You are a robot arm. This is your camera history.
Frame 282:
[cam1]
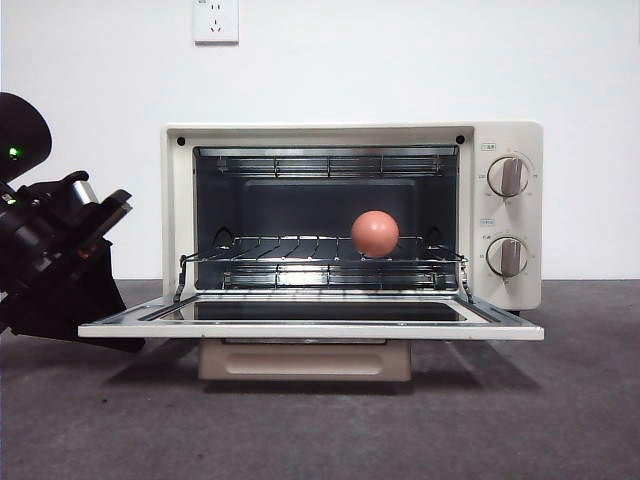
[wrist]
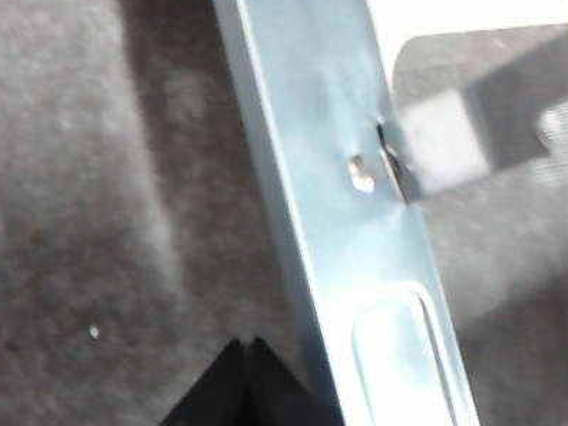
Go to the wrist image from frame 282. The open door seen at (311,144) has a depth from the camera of 109 millimetres.
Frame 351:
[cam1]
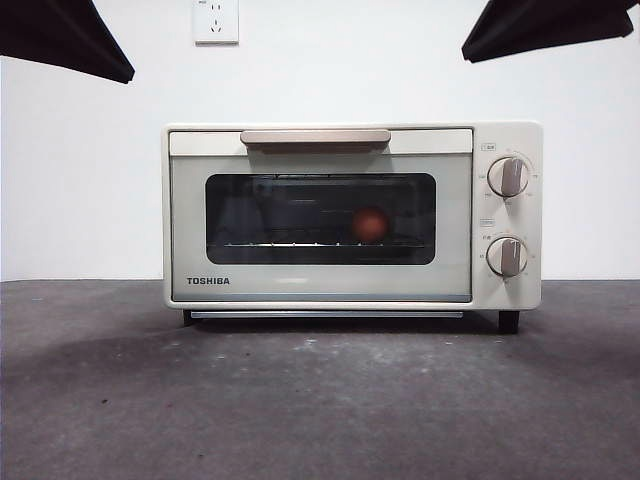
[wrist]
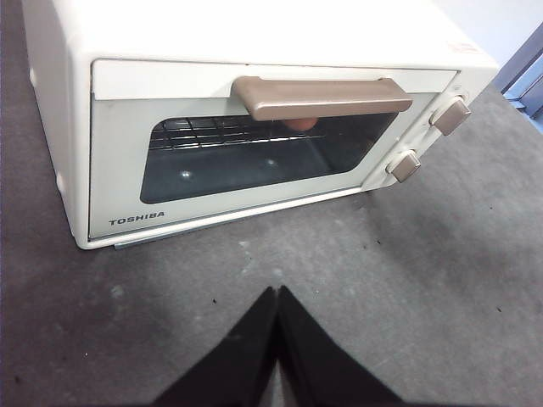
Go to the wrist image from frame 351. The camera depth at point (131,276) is 327 millimetres.
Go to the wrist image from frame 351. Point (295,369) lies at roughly 77 millimetres from the camera.
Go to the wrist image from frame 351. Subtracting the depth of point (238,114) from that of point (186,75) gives -48 millimetres.
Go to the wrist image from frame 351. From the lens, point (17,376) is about 256 millimetres away.
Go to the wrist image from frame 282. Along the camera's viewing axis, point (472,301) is 190 millimetres out.
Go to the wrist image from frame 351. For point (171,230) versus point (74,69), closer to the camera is point (74,69).
